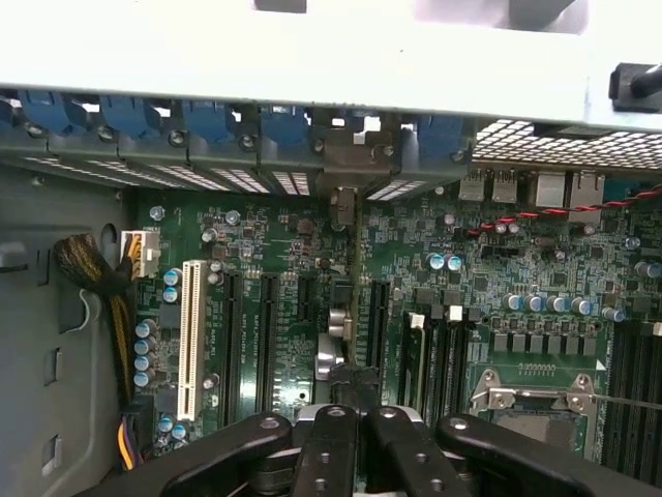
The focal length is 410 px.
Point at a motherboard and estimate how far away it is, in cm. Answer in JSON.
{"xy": [490, 323], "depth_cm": 23.4}
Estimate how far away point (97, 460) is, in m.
0.208
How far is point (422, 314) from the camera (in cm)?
23.2
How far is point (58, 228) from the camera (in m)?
0.167
